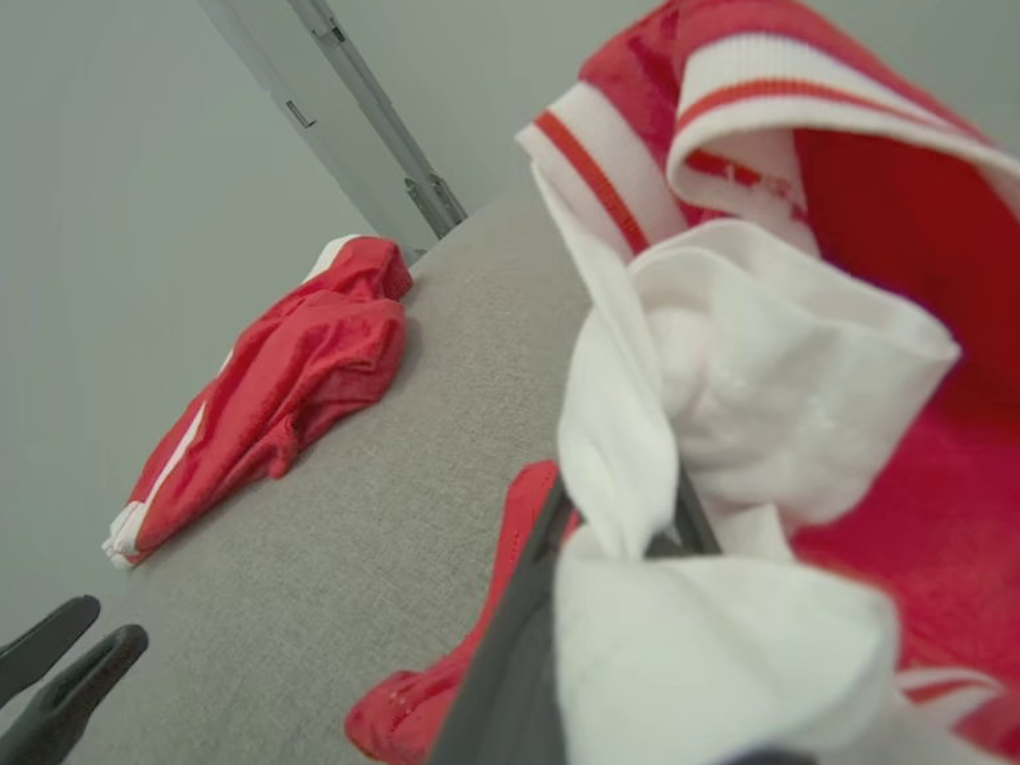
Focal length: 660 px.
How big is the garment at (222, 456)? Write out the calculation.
True span ≈ 25.5 cm
Endpoints: (117, 565), (406, 267)
Span in pixels = √((406 − 117)² + (565 − 267)²) = 415 px
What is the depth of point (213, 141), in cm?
75.7
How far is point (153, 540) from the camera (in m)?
0.370
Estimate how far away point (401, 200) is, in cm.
116.0
